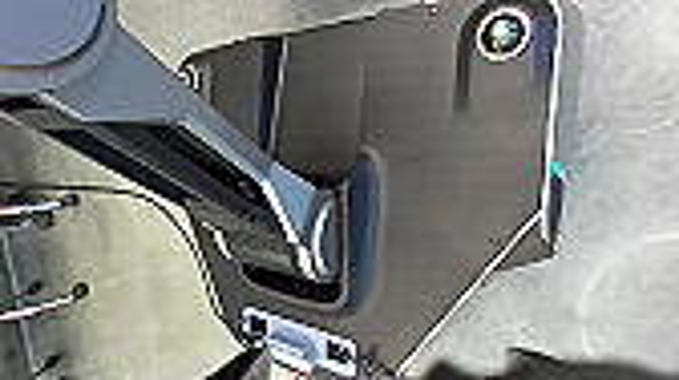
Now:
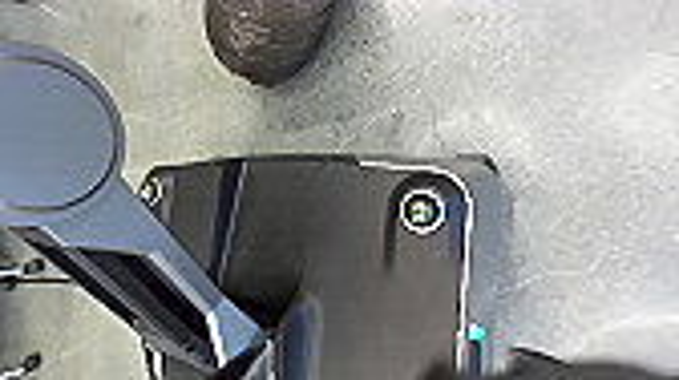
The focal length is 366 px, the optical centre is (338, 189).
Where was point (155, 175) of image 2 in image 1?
[191, 62]
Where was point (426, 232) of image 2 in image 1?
[506, 59]
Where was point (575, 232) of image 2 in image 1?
[654, 83]
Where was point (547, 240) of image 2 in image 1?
[620, 97]
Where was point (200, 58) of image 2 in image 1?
out of view
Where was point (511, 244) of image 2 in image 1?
[580, 106]
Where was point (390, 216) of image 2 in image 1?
[463, 50]
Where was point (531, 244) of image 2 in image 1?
[601, 105]
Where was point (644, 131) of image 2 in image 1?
out of view
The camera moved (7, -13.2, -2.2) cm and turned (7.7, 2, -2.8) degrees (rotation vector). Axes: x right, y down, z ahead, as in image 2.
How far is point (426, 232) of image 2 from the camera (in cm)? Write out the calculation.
Match in image 1: (506, 59)
Lens distortion: small
Without the rotation = (506, 59) rotated by (-7.7, -2, 2.8) degrees = (490, 121)
Shift in y = 121 − 232 = -111 px
Pixels from centre = 121 − 189 = -68 px
Depth = (focal length × move down − pixels from centre × move ahead) / shift = (366 × (-13.2) − (-68) × (-2.2)) / (-111) = (-4831.2 − 149.6) / (-111) = -4980.8 / (-111) = 44.9 cm
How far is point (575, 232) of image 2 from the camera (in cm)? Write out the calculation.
Match in image 1: (654, 83)
Lens distortion: small
Without the rotation = (654, 83) rotated by (-7.7, -2, 2.8) degrees = (628, 151)
Shift in y = 151 − 232 = -81 px
Pixels from centre = 151 − 189 = -38 px
Depth = (focal length × move down − pixels from centre × move ahead) / shift = (366 × (-13.2) − (-38) × (-2.2)) / (-81) = (-4831.2 − 83.6) / (-81) = -4914.8 / (-81) = 60.7 cm
